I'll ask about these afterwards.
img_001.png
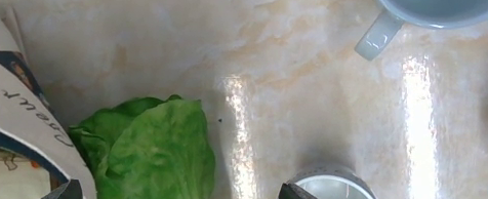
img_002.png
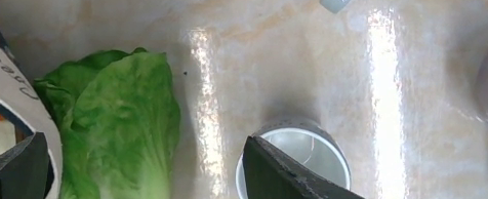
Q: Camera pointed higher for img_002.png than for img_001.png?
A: no
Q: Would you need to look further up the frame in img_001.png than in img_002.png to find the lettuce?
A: no
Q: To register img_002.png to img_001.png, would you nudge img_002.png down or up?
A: down
